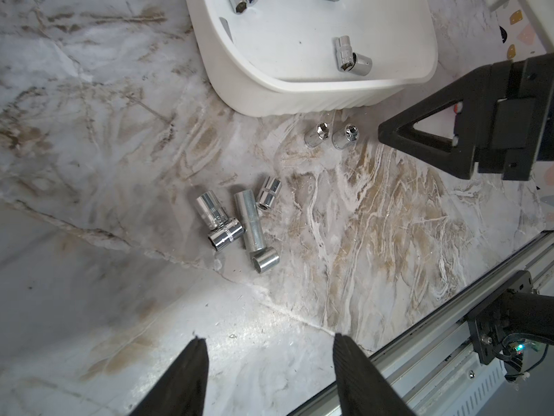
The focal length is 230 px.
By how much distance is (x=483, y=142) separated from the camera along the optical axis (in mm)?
160

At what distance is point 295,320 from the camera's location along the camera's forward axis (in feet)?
0.697

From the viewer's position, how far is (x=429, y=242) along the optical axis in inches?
12.47

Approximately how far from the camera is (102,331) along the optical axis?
14.8cm

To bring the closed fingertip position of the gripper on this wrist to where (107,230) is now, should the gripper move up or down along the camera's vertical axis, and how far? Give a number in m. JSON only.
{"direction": "up", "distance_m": 0.039}

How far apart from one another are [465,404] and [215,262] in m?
0.380

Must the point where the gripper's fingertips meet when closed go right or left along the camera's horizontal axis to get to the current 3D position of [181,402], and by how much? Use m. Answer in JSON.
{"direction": "left", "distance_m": 0.026}

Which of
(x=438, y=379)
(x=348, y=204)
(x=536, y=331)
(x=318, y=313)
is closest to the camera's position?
(x=318, y=313)

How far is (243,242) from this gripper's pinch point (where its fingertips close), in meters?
0.112

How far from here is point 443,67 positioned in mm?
385

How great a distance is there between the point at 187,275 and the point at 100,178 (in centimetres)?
8.7

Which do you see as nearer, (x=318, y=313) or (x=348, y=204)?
(x=318, y=313)

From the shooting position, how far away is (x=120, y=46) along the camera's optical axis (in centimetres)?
17.6

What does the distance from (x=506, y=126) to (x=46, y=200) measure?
0.289 meters

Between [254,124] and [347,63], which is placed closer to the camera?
[254,124]

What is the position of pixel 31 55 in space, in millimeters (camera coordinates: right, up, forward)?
(-159, 93, 151)

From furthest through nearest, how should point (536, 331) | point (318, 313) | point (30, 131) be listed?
point (536, 331)
point (318, 313)
point (30, 131)

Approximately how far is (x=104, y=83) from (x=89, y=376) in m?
0.186

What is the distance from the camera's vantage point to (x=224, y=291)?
0.187 m

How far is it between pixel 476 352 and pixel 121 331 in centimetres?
43.8

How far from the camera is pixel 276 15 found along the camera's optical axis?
9.54 inches

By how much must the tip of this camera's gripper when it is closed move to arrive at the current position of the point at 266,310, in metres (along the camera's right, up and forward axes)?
(-0.008, -0.030, 0.107)

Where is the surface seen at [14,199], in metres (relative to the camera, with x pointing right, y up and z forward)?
(-0.159, 0.005, 0.138)

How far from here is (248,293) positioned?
19.6 centimetres

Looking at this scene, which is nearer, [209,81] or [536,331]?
[209,81]

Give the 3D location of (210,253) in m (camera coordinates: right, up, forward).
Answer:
(-0.054, -0.035, 0.186)

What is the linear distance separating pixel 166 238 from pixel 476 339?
420mm
